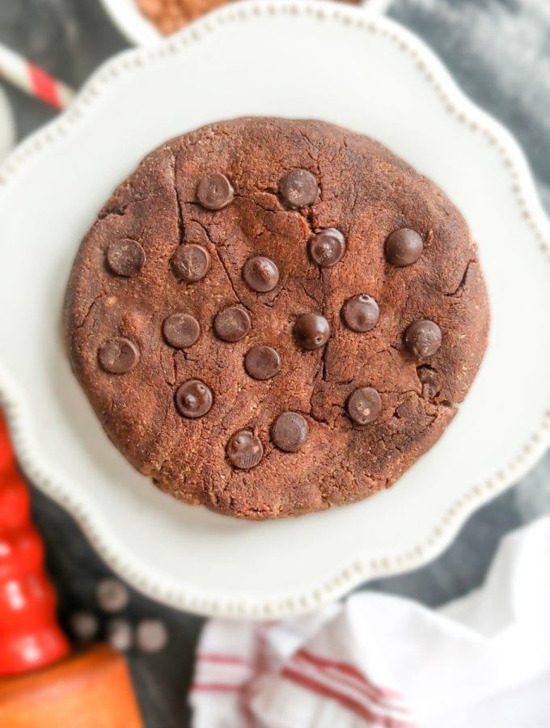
Operator: Camera-to-chocolate cookie located at column 276, row 315 range? Use centimeters.
Robot: 28.4 cm.
Operator: Need depth of the point at column 239, row 12 from the camera. Use centimeters.
Robot: 29.3 cm.
Operator: What's the distance between the point at column 239, row 12 and the chocolate cookie located at column 276, row 315? Use centimeters.
Robot: 7.9 cm.
Operator: Need to know how much deeper the point at column 10, row 18 is than the point at column 141, row 378. Use centimeters.
Robot: 5.7 cm.
Operator: How far is the point at column 141, row 378 to the point at column 10, row 18? Use centimeters.
Robot: 12.8 cm.
